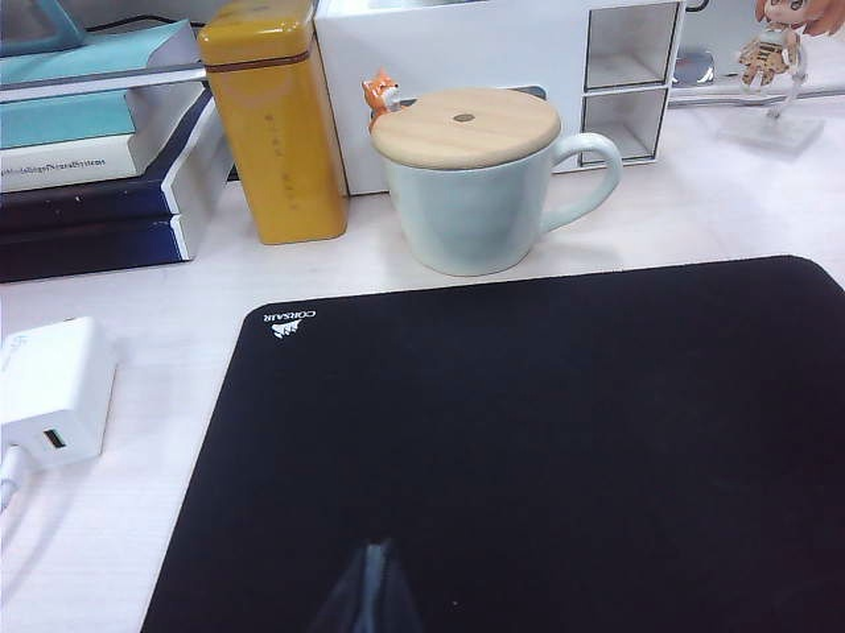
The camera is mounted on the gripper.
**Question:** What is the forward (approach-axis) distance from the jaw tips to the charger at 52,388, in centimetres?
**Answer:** Approximately 16 centimetres.

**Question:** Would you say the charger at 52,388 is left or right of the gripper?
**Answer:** Left, judging by the image.

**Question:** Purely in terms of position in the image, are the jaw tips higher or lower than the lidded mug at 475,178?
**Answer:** In the image, the jaw tips appear lower than the lidded mug at 475,178.

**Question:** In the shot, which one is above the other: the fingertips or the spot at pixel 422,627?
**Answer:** The fingertips appear above the spot at pixel 422,627 in the shot.

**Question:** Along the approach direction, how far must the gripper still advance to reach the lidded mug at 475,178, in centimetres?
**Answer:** 24 centimetres or so.

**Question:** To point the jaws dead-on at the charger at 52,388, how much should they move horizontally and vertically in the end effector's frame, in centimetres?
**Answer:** You'd move 17 centimetres left and 9 centimetres down.

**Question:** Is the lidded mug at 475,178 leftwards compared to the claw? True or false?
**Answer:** false

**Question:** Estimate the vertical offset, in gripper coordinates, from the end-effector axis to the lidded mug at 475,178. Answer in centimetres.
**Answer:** It's 2 centimetres down.

